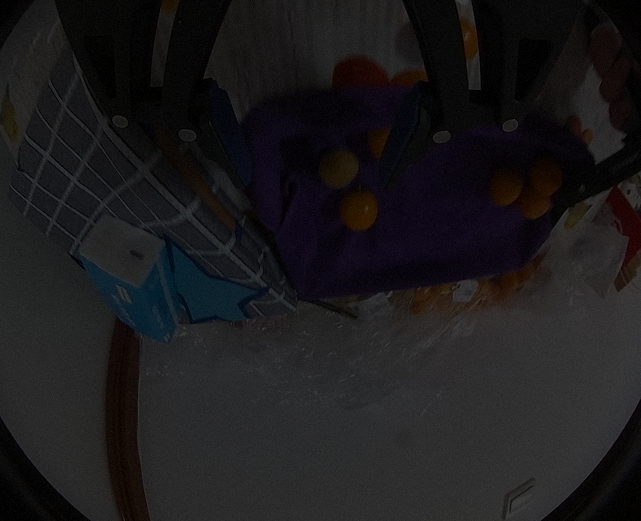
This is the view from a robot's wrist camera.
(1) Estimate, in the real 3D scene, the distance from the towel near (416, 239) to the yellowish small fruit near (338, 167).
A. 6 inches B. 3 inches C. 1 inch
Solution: A. 6 inches
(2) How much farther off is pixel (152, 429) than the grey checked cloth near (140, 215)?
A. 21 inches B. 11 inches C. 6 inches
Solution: C. 6 inches
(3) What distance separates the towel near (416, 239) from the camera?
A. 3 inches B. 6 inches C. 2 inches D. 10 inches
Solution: D. 10 inches
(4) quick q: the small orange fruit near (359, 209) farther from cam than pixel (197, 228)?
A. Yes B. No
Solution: A. Yes
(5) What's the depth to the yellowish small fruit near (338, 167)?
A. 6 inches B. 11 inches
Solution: A. 6 inches
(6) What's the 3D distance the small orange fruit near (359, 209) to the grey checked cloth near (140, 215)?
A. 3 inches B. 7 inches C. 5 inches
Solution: B. 7 inches
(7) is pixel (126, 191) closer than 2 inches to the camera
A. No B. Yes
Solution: A. No
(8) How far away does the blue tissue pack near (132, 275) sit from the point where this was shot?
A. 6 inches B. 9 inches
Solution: A. 6 inches
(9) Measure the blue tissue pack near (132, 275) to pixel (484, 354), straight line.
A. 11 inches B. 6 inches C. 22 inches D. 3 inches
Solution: C. 22 inches
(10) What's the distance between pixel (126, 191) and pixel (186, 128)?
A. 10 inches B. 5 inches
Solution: B. 5 inches
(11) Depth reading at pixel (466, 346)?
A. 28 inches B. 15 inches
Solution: B. 15 inches
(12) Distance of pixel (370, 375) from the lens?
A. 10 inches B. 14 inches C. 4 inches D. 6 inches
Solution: B. 14 inches
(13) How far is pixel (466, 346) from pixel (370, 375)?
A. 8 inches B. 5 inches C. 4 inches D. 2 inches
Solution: A. 8 inches
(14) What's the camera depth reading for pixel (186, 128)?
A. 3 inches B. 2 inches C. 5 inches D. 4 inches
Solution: A. 3 inches
